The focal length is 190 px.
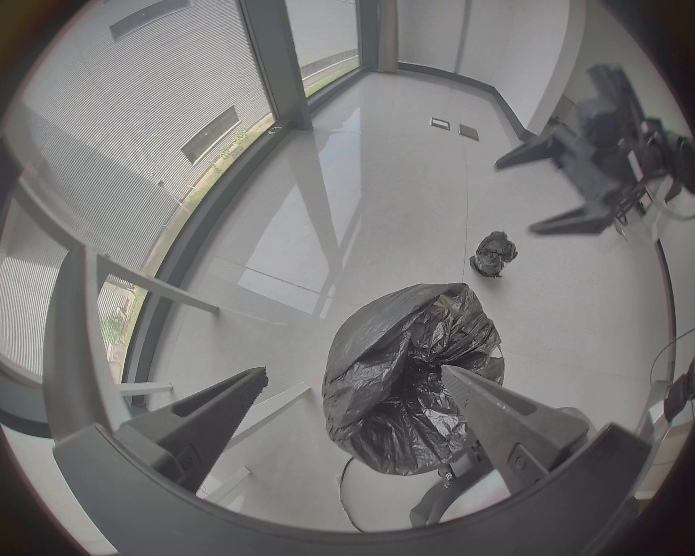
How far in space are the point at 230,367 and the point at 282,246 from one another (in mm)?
394

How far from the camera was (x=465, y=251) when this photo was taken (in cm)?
52.3

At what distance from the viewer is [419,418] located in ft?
0.75

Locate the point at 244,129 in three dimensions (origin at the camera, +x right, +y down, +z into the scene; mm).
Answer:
(-467, -679, 640)

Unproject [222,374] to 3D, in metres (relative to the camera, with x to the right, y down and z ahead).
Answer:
(-0.354, 0.273, 0.435)

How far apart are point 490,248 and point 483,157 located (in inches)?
26.43

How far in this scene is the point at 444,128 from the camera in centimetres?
78.7

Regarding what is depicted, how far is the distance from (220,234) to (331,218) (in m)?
0.42

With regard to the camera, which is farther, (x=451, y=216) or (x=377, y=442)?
(x=451, y=216)

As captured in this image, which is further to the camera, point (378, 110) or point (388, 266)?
point (378, 110)

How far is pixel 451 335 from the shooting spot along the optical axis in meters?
0.22

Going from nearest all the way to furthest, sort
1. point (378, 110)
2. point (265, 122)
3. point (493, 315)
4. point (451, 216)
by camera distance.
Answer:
point (493, 315)
point (451, 216)
point (265, 122)
point (378, 110)

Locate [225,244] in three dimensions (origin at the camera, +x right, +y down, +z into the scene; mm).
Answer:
(-431, -122, 586)

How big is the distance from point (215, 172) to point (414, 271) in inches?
33.50

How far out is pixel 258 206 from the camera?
634mm

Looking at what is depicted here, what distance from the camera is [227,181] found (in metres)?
0.62

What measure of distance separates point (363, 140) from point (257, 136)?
0.52 meters

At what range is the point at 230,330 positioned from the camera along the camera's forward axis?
0.48 m

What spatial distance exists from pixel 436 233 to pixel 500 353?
0.41 m

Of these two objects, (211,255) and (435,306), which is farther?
(211,255)

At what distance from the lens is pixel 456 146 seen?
720 millimetres

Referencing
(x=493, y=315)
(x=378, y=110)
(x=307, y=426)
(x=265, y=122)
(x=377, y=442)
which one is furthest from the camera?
(x=378, y=110)

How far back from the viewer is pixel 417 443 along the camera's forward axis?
0.645ft
